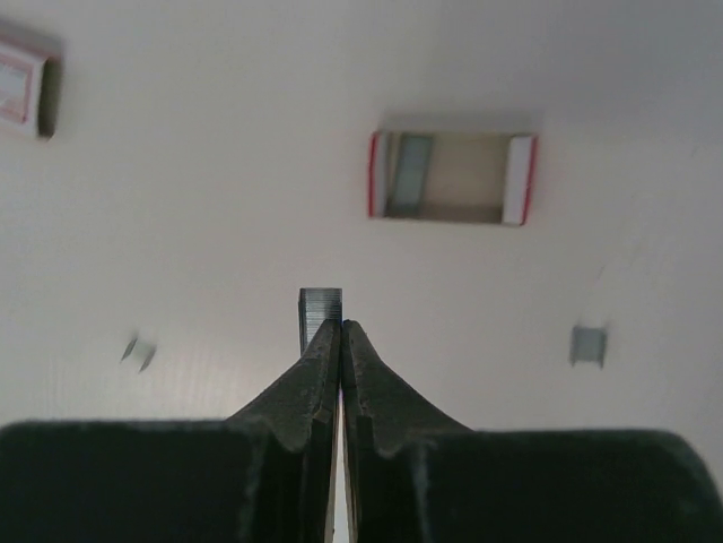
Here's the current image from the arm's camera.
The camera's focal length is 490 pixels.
Behind pixel column 552, row 509, at a greater camera distance, sits pixel column 31, row 122, by 0.20 m.
The distance from the camera to pixel column 14, row 259 exceeds that to pixel column 440, row 224 by 0.04 m.
Straight-line distance, pixel column 663, row 467 to pixel column 365, row 70: 0.20 m.
In camera coordinates, pixel column 365, row 70 has a depth of 0.21 m.
Judging by eye, pixel column 663, row 467 is 0.03 m from the camera.
The real-world distance between pixel column 440, row 224 and pixel column 395, row 310 is approximately 0.05 m.
The distance between the lens and pixel column 395, row 310 is 0.23 m.
